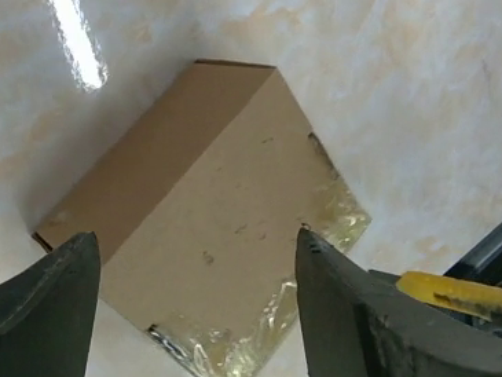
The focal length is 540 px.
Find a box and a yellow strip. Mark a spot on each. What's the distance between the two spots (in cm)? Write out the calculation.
Box: at (198, 202), depth ≈ 20.7 cm
Yellow strip: at (482, 300), depth ≈ 24.0 cm
Gap in the image plane ≈ 13.6 cm
Depth gap = 24.0 − 20.7 = 3.3 cm
Distance = √(gap in the image plane² + depth gap²) = √(13.6² + 3.3²) = 14.0 cm
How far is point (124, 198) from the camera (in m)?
0.211
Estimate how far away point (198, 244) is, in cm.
21.1
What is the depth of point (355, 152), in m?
0.345
